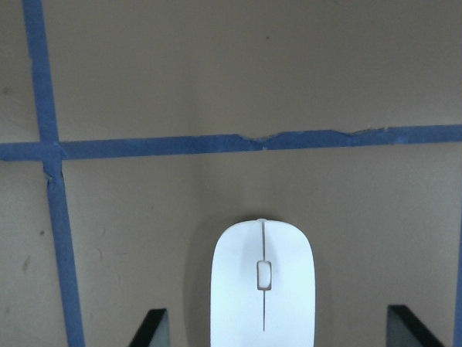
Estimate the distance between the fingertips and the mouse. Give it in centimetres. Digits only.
3.5
